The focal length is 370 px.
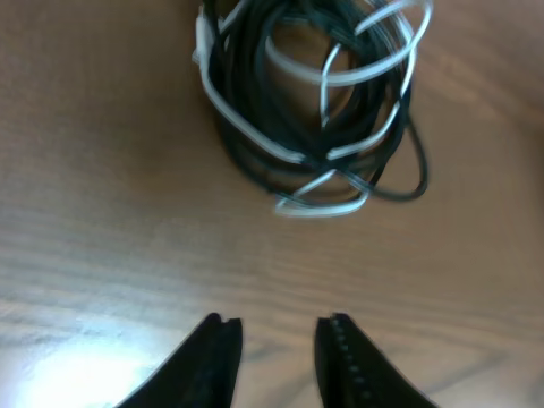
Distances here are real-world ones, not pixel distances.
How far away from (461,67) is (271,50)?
0.150 metres

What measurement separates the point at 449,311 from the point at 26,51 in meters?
0.301

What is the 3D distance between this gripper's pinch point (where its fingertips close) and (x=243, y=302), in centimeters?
11.9

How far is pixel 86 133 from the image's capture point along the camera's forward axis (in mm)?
181

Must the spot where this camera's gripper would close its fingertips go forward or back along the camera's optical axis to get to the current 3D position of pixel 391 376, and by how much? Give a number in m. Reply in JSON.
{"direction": "back", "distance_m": 0.032}

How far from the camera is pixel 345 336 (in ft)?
0.264

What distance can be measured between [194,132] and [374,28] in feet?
0.402

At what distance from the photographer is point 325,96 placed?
222 mm

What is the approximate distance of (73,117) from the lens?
0.178 metres

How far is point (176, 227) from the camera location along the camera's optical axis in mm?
197

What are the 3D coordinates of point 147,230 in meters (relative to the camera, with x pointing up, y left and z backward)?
(-0.014, 0.064, -0.192)

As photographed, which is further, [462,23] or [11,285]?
[462,23]

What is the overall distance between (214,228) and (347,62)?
0.431 ft

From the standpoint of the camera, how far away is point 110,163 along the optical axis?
185 mm

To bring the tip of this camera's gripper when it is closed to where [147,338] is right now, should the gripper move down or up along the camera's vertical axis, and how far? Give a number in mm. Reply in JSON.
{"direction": "down", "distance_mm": 36}

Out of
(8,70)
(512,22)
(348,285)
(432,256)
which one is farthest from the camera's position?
(512,22)

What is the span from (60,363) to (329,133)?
18.3 centimetres

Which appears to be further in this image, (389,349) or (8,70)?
(389,349)

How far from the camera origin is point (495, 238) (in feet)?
0.919

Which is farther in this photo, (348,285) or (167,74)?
(348,285)

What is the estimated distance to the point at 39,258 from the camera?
0.573 feet

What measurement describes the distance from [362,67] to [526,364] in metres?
0.276

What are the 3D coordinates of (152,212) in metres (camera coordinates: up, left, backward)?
(-0.004, 0.062, -0.192)

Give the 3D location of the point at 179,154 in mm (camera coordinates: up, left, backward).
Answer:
(26, 49, -196)

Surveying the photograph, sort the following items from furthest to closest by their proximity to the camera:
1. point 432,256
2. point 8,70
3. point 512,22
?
point 512,22
point 432,256
point 8,70

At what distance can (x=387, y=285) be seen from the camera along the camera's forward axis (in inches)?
9.65

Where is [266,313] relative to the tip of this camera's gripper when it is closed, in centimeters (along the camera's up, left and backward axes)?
(-3.0, 0.4, -12.0)
